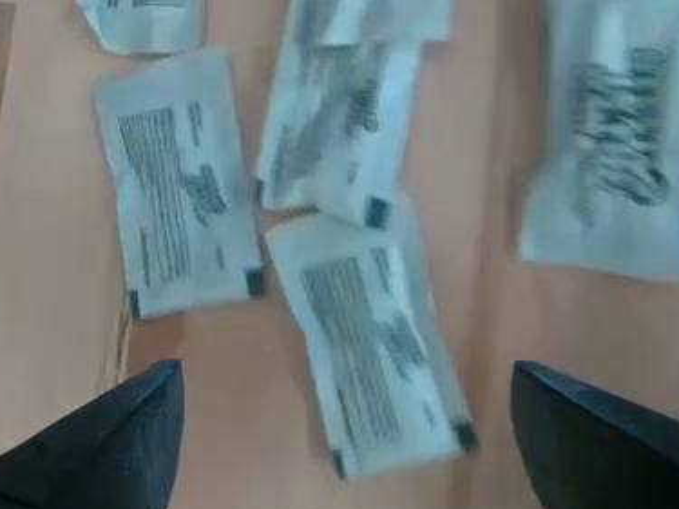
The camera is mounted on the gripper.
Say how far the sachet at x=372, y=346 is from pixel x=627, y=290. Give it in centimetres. about 5.9 cm
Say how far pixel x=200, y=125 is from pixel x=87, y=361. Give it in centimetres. about 6.6 cm
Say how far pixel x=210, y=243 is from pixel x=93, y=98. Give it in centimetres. about 5.0 cm
